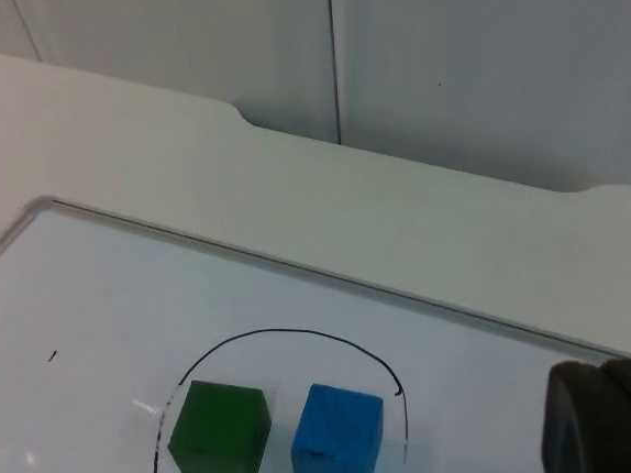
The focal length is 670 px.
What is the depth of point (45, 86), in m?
0.80
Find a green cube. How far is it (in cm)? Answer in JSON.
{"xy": [218, 427], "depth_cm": 43.7}
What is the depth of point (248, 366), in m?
0.53
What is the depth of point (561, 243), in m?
0.60
